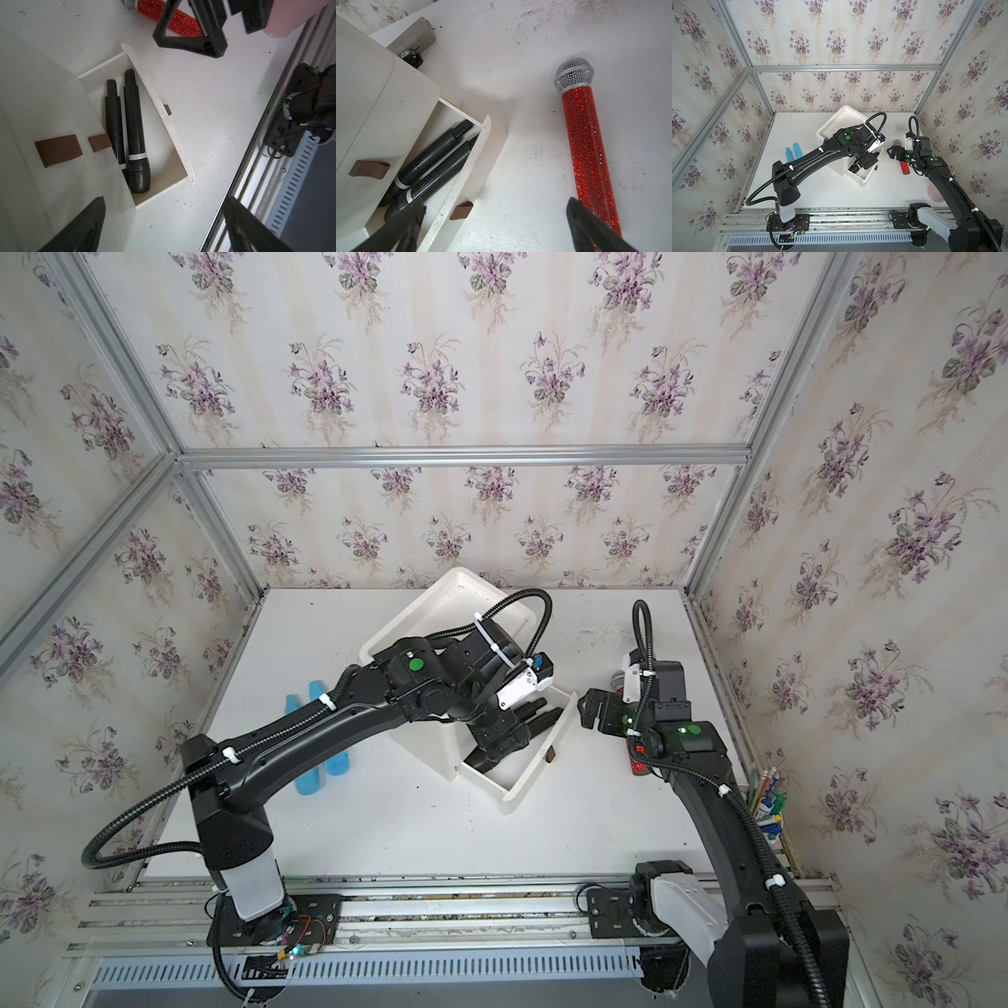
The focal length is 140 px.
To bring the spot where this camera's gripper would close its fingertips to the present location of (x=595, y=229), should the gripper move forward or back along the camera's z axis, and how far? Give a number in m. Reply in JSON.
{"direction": "back", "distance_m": 0.023}

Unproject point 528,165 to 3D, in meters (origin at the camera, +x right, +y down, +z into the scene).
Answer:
(0.039, 0.061, 0.239)

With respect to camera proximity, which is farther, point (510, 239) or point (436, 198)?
point (436, 198)

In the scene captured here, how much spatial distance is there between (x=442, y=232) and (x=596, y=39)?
372 mm

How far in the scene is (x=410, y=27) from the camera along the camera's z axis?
1.173ft

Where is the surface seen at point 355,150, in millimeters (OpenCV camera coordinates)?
(-182, 28, 159)

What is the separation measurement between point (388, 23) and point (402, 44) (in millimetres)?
215

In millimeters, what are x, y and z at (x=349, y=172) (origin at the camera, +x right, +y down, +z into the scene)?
(-196, 55, 164)

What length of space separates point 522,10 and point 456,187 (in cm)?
35.0

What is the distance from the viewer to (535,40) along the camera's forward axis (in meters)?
0.284

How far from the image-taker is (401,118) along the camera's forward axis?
183mm

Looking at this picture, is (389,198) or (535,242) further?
(389,198)

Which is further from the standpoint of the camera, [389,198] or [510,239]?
[389,198]

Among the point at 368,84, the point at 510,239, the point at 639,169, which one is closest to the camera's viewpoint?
the point at 368,84

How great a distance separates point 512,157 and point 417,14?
49.9cm

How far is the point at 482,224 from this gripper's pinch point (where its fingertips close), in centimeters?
18.2

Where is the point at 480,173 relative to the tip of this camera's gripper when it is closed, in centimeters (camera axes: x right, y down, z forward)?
(-3.0, 1.8, 12.1)

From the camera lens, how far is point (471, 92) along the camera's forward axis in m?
0.301

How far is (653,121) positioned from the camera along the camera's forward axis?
8.21 inches

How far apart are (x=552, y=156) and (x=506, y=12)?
305 mm

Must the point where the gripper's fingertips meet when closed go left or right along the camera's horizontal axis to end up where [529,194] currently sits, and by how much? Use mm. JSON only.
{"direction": "right", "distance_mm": 47}

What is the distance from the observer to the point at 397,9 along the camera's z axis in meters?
0.458

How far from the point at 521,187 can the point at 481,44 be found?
29.0 centimetres

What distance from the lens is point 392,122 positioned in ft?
0.581

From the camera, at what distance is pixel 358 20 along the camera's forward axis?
480mm

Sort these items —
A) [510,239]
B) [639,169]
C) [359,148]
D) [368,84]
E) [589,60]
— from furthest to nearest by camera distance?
[589,60], [510,239], [639,169], [359,148], [368,84]

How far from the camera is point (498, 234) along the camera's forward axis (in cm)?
23.0
